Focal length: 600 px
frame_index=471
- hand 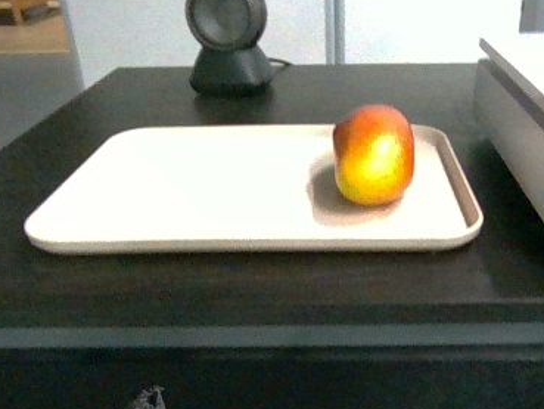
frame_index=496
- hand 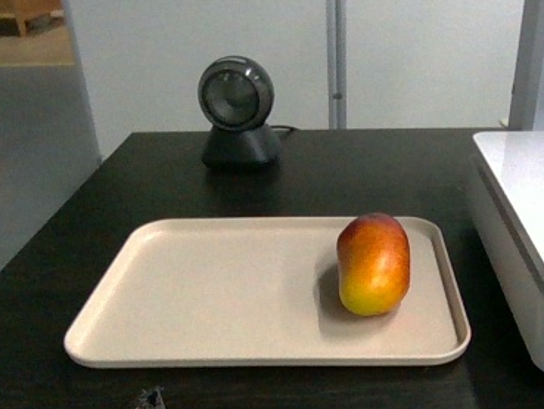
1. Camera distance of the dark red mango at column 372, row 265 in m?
0.442 meters
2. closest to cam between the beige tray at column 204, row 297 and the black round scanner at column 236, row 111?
the beige tray
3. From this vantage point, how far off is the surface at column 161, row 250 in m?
0.586 meters
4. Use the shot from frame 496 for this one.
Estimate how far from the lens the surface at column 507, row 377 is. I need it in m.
0.386 meters
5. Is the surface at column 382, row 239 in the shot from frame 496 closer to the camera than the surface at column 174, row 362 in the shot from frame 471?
no
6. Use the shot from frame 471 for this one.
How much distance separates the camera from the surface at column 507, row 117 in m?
0.435 meters
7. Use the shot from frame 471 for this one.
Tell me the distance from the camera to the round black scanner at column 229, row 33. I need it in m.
0.718 meters
